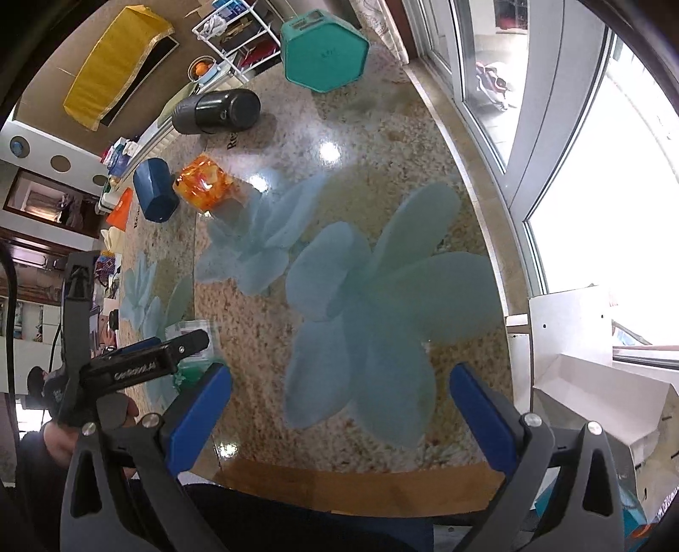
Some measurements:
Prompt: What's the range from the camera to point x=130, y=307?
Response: 0.379 m

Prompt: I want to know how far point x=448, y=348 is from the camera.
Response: 0.181 m

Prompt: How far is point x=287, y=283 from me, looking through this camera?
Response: 0.241 m

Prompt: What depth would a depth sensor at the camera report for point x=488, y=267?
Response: 0.177 m

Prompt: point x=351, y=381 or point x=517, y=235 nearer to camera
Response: Point x=351, y=381

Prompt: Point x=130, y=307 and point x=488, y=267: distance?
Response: 0.561 m

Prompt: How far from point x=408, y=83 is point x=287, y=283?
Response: 0.263 m

